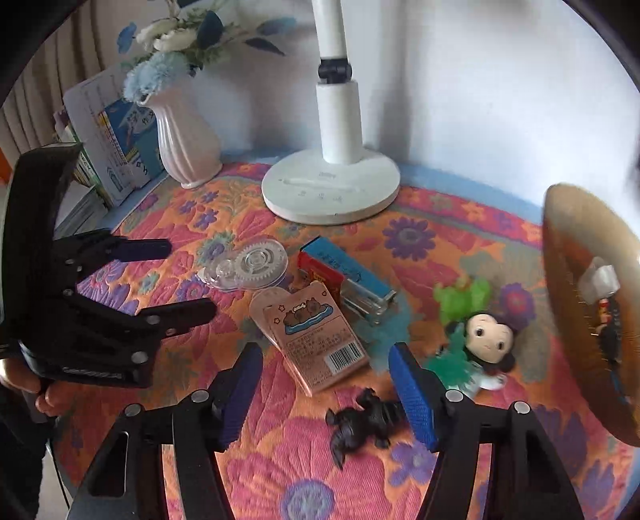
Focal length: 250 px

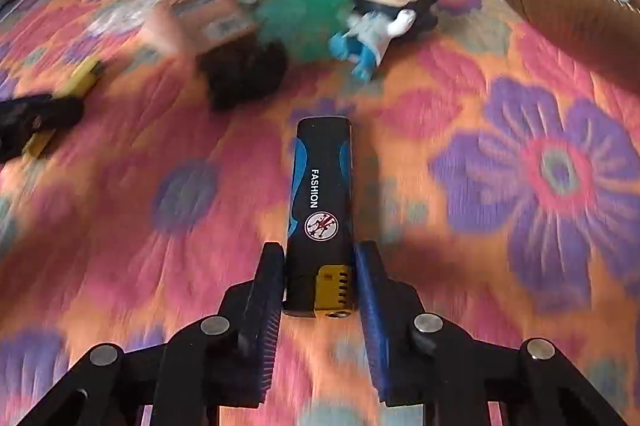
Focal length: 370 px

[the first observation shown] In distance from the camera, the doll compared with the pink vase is closer.
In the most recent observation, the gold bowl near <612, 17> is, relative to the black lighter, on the right.
